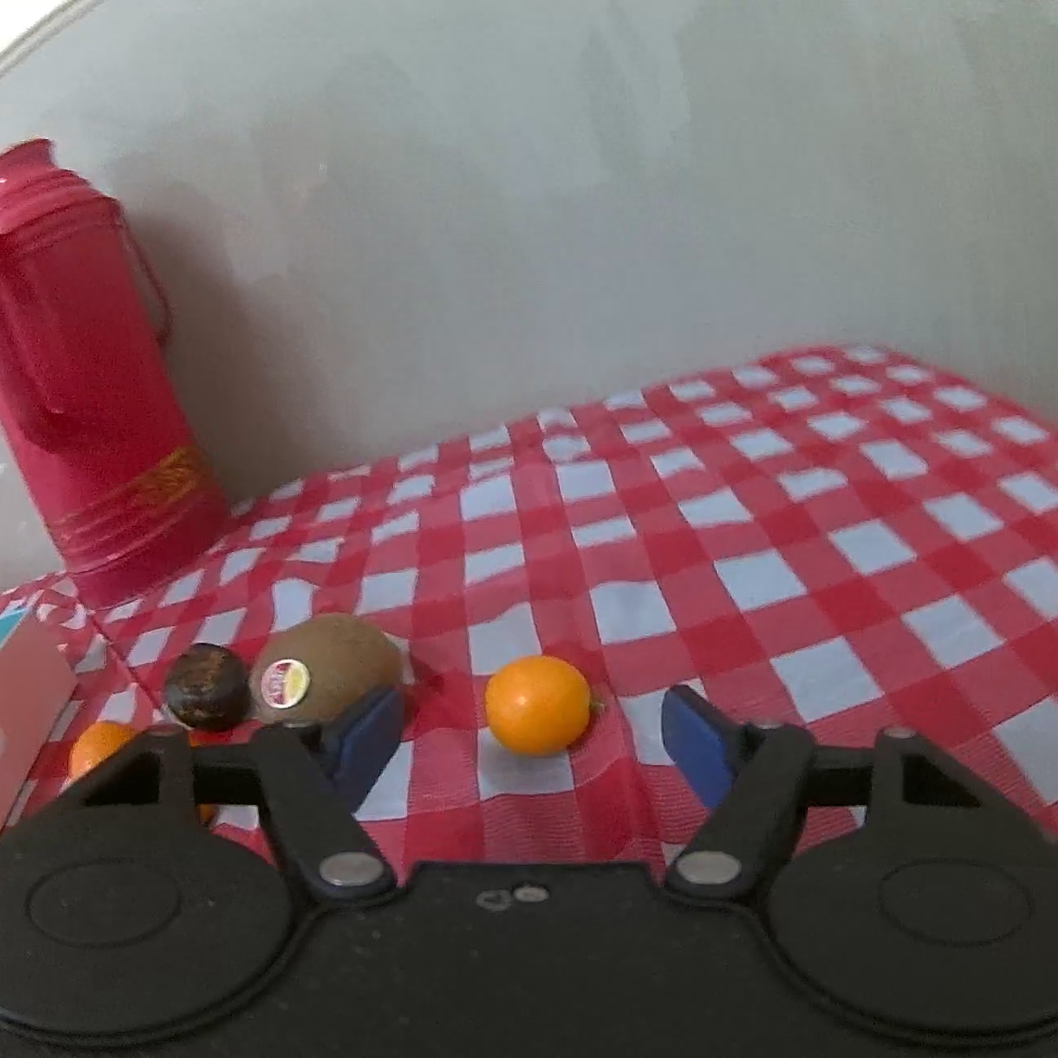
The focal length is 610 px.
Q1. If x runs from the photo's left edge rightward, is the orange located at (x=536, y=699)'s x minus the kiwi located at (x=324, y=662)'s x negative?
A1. No.

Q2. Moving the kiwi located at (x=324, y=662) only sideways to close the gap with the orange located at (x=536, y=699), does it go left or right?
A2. Right.

